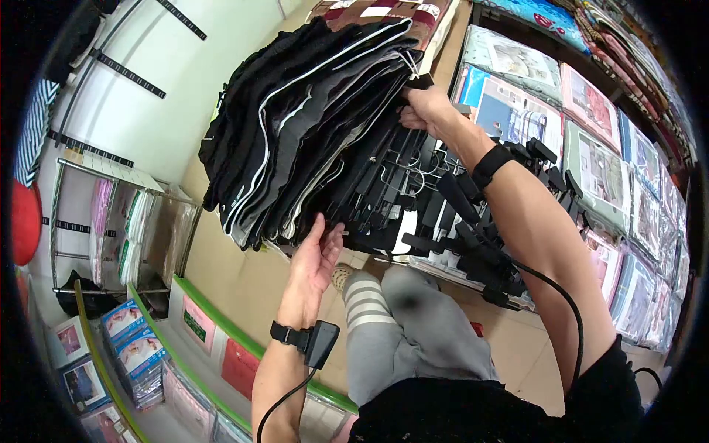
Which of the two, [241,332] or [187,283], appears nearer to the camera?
[241,332]

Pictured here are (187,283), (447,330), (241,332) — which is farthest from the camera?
(187,283)

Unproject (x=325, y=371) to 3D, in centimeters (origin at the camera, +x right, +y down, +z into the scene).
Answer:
(-16.0, 75.4, 93.0)

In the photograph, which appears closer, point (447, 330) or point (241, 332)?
point (447, 330)

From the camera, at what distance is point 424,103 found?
28.7 cm

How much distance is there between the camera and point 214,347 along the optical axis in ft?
3.12

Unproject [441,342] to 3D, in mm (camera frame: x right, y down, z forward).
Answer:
(191, 283, 439)

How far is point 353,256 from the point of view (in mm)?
1105

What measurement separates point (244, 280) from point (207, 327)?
0.39 metres

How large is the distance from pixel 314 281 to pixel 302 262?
3.6 cm

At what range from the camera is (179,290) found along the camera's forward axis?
1.09 meters

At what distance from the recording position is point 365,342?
0.49 meters

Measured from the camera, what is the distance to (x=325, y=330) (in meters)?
0.28

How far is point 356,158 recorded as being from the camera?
39.3 cm

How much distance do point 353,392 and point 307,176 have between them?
50.6 cm

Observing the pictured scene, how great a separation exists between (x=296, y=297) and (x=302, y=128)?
0.759 feet

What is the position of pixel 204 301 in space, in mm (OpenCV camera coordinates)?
(-935, 503, 1084)

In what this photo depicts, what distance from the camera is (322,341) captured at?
0.878 ft

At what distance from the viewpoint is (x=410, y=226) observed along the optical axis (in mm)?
449

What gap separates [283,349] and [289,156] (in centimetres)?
25.6

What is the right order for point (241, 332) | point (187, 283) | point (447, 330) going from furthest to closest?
point (187, 283), point (241, 332), point (447, 330)

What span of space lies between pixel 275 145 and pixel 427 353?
20.08 inches
